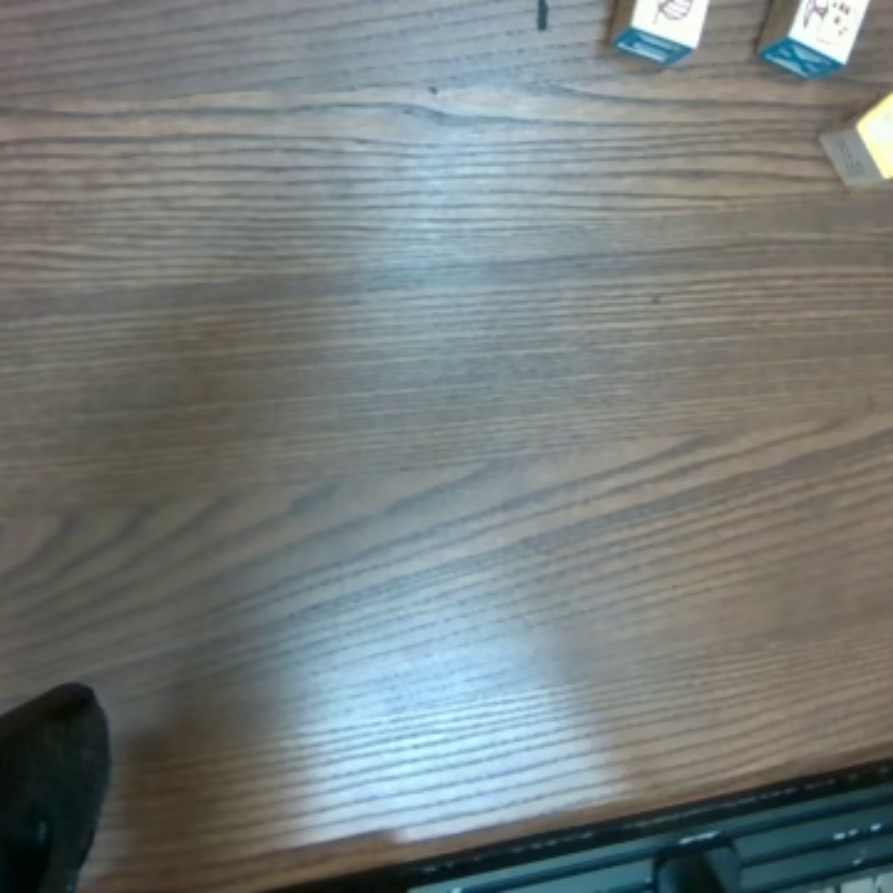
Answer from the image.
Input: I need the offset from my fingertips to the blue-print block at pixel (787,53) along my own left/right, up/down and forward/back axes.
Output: right by 0.118 m, up by 0.073 m, forward by 0.319 m
